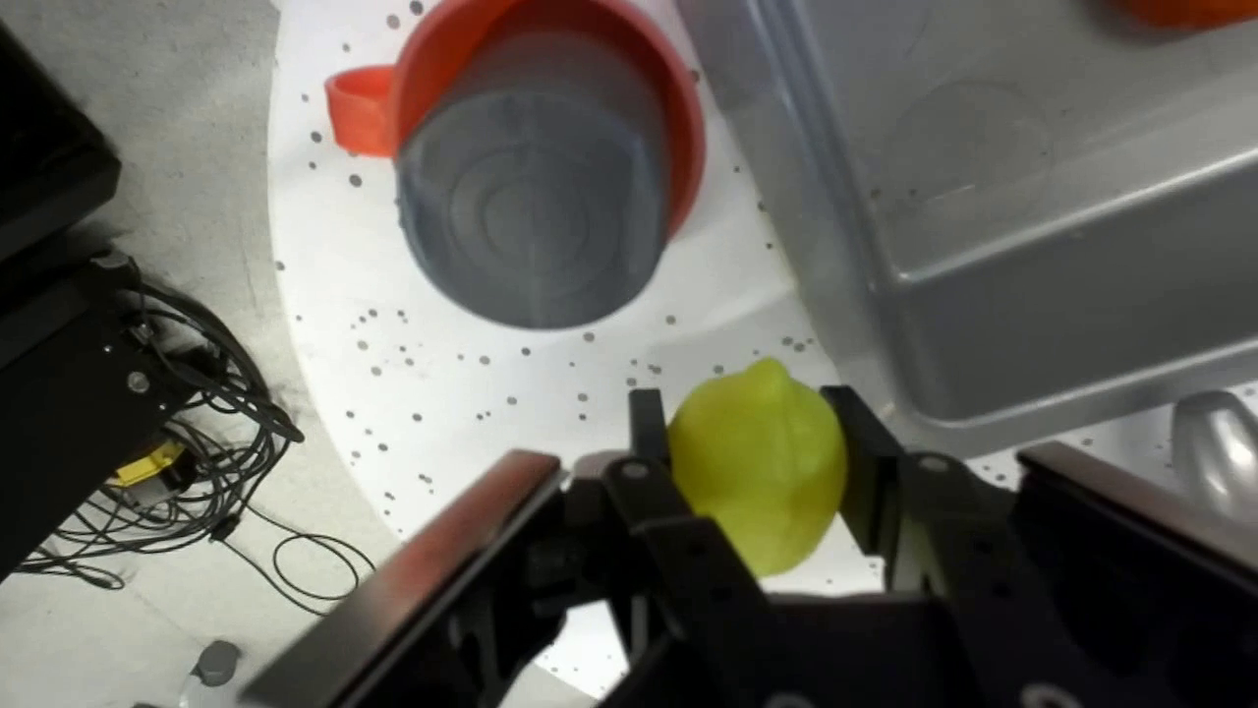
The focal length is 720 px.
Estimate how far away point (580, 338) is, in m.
0.202
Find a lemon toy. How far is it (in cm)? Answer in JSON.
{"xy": [756, 472], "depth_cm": 14.0}
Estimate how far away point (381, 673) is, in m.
0.080
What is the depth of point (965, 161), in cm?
23.2
